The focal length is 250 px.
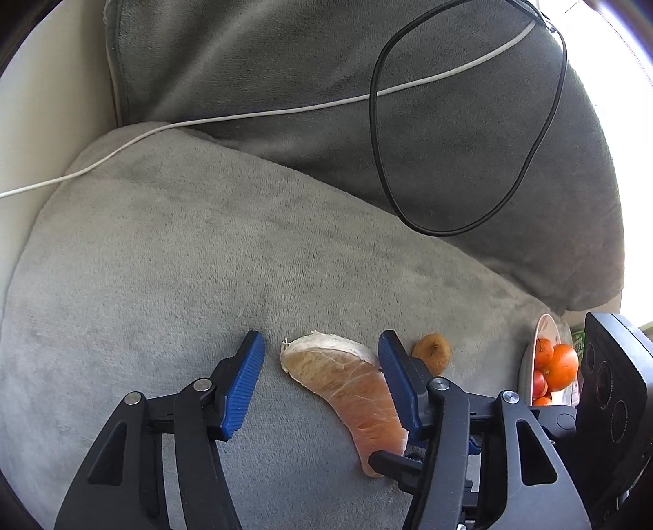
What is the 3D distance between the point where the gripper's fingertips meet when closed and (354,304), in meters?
0.030

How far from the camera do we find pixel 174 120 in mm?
133

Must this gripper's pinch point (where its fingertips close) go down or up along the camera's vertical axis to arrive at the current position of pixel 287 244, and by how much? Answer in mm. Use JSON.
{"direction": "up", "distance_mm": 50}

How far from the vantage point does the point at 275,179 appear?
15.0 cm

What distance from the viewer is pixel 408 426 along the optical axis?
68mm

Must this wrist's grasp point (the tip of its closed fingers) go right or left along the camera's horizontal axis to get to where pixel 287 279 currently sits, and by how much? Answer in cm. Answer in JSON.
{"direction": "left", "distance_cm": 1.8}

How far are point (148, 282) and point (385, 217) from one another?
162 millimetres

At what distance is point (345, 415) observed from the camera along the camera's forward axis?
119 millimetres

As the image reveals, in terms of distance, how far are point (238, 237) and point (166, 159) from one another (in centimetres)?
7.2

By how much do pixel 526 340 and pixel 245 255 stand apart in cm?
32.9

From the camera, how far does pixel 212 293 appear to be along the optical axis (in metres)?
0.116

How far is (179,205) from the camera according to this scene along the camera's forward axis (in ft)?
0.396

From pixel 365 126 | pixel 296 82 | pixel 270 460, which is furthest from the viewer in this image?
pixel 365 126

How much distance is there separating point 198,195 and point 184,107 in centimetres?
7.5

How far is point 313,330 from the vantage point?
13.1 centimetres

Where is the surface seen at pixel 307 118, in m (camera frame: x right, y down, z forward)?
(-0.010, -0.102, 0.145)

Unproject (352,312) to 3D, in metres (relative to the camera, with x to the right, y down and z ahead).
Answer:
(0.018, 0.024, 0.144)

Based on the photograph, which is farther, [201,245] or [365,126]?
[365,126]

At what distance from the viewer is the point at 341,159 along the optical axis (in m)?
0.170

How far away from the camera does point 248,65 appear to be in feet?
0.341

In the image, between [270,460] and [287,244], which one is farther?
[287,244]

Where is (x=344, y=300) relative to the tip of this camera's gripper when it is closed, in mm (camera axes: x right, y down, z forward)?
(13, -18, 14)

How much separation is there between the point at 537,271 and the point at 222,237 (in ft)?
1.245

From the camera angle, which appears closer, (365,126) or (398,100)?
(398,100)

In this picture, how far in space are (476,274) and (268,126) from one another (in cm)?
22.3

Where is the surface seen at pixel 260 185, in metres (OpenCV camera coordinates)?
(-0.038, -0.053, 0.145)

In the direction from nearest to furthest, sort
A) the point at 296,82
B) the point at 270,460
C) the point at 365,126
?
the point at 270,460
the point at 296,82
the point at 365,126
